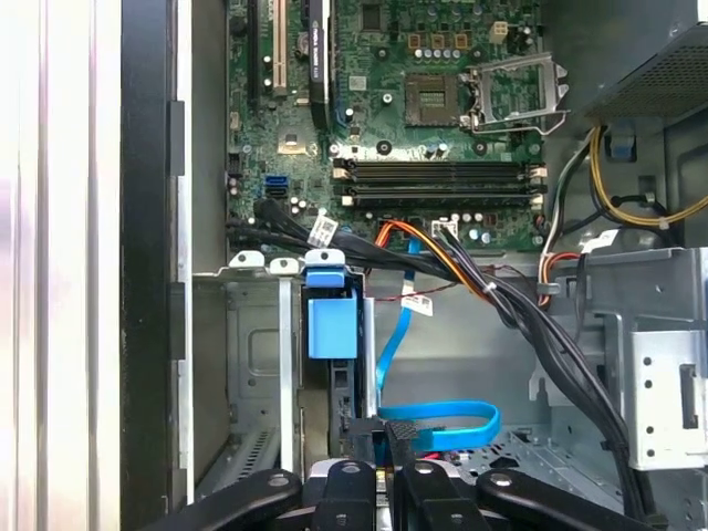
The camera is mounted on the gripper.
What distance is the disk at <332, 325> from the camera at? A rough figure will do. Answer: The disk at <332, 325> sits 192 mm from the camera.
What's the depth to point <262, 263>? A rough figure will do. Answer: In this image, the depth of point <262, 263> is roughly 191 mm.
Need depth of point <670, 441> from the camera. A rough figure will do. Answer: Looking through the camera, point <670, 441> is about 191 mm away.
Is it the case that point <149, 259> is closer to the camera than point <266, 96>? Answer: Yes.
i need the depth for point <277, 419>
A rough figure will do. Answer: Point <277, 419> has a depth from the camera of 341 mm.
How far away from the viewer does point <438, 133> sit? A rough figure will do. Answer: Point <438, 133> lies at roughly 340 mm from the camera.
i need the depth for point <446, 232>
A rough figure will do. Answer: From the viewpoint of this photo, point <446, 232> is 305 mm away.
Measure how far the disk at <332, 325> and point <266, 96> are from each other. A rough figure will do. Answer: A straight line from the disk at <332, 325> to point <266, 96> would be 221 mm long.
